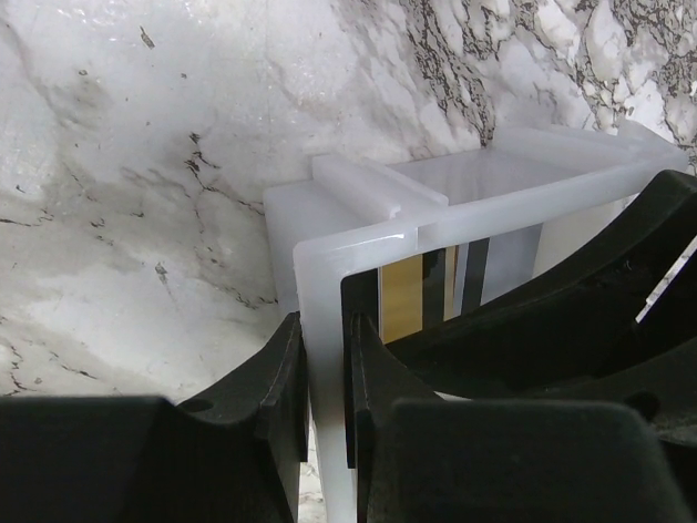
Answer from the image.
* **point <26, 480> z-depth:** 3.0cm.
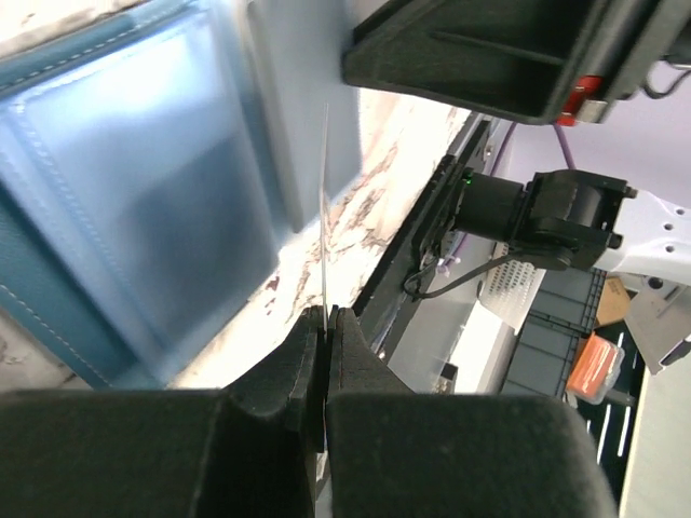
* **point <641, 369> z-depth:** 257.4cm.
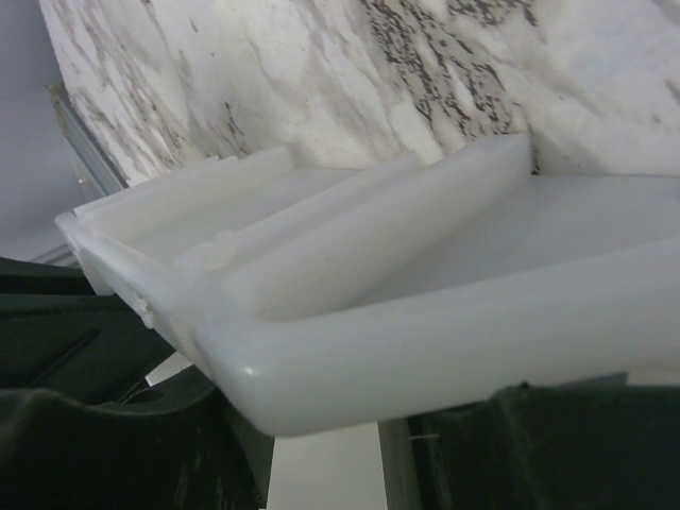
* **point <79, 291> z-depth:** 15.4cm.
